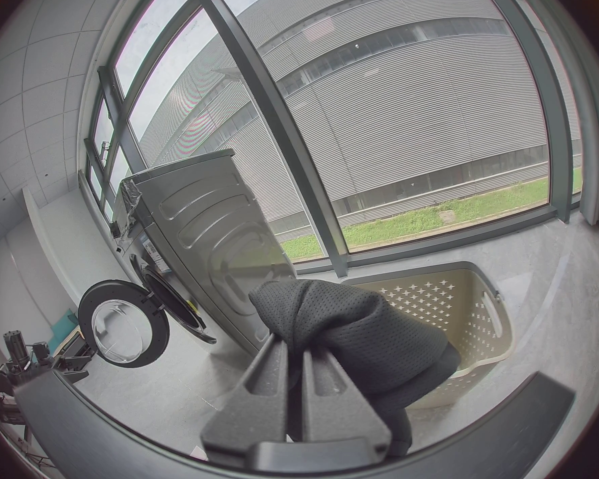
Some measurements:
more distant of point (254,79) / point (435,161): Point (435,161).
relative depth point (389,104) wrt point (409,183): -166 mm.
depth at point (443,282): 368 mm.
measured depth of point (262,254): 615 mm.
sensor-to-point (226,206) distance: 516 mm.
